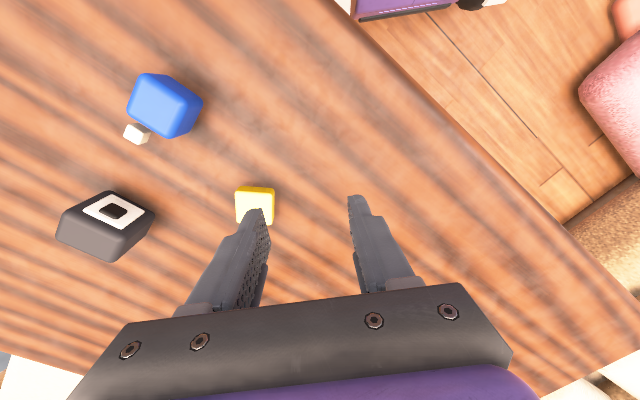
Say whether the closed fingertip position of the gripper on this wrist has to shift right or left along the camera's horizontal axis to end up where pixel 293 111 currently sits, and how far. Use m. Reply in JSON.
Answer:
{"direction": "left", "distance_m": 0.024}

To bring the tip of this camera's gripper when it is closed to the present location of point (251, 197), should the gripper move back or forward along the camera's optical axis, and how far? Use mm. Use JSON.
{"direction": "forward", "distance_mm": 153}

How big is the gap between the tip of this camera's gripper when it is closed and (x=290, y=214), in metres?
0.197

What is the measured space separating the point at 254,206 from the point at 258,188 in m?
0.025

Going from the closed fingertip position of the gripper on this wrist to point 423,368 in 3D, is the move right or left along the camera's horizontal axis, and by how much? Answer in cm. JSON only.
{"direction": "right", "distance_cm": 2.9}

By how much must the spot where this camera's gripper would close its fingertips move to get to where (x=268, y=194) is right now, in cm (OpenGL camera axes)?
(-6.0, 2.1, -15.3)

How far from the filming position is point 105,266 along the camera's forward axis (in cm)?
37.8

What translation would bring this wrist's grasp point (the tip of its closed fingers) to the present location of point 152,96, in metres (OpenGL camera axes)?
(-0.156, 0.115, -0.076)

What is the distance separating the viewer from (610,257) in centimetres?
105.9

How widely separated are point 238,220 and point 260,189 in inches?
2.09

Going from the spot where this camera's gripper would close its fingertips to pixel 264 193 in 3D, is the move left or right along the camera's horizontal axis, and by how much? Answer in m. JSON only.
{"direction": "left", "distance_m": 0.065}

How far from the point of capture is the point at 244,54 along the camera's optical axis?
25.8 centimetres

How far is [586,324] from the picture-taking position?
474 mm

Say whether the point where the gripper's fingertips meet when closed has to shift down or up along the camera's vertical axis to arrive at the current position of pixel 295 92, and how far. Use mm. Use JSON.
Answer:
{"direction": "up", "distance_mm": 141}

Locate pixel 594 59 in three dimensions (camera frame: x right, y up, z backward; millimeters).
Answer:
(1130, 578, -960)

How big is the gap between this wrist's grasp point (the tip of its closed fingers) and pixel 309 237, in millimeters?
217

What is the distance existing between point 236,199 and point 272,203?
0.047 metres

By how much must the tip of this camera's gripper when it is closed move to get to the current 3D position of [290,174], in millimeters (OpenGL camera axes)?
(-32, 48, -167)

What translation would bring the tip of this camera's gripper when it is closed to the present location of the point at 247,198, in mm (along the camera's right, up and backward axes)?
(-87, 15, -153)

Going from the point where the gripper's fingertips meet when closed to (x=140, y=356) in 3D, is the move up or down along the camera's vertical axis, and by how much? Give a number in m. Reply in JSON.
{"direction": "down", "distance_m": 0.024}
